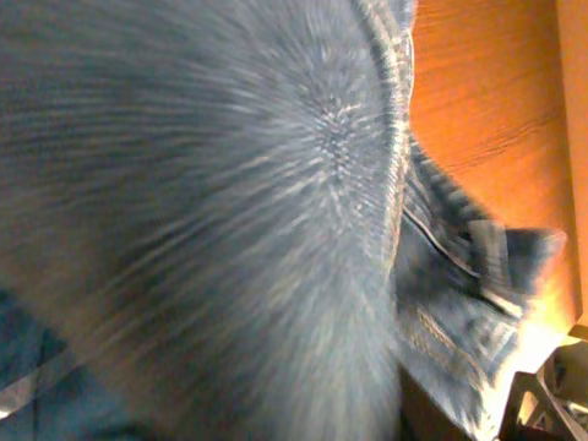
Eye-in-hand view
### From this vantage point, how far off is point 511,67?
It's 54 cm away.

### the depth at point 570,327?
It's about 71 cm away.

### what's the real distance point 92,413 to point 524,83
Close to 64 cm.

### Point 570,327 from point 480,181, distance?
It's about 41 cm.

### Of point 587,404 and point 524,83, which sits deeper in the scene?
Point 587,404 is the farther one.

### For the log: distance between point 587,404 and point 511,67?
The distance is about 238 cm.

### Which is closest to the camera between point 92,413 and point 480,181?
point 92,413

